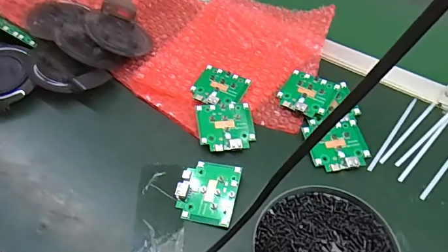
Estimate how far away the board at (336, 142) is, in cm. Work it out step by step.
Edge pixels: (319, 116), (339, 171)
Physical span ≈ 6.0 cm
Apparent span = √((339 − 319)² + (171 − 116)²) = 59 px
Focal length ≈ 370 px
Distance = focal length × physical span / apparent span = 370 × 6.0 / 59 = 37.6 cm
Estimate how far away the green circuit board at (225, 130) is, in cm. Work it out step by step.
Edge pixels: (197, 127), (254, 128)
Physical span ≈ 6.0 cm
Apparent span = √((254 − 197)² + (128 − 127)²) = 57 px
Distance = focal length × physical span / apparent span = 370 × 6.0 / 57 = 38.9 cm
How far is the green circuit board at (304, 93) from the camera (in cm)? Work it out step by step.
Edge pixels: (284, 84), (331, 103)
Physical span ≈ 5.7 cm
Apparent span = √((331 − 284)² + (103 − 84)²) = 51 px
Distance = focal length × physical span / apparent span = 370 × 5.7 / 51 = 41.4 cm
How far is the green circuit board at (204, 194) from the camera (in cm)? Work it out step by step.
Edge pixels: (212, 162), (199, 223)
Physical span ≈ 5.7 cm
Apparent span = √((212 − 199)² + (223 − 162)²) = 62 px
Distance = focal length × physical span / apparent span = 370 × 5.7 / 62 = 34.0 cm
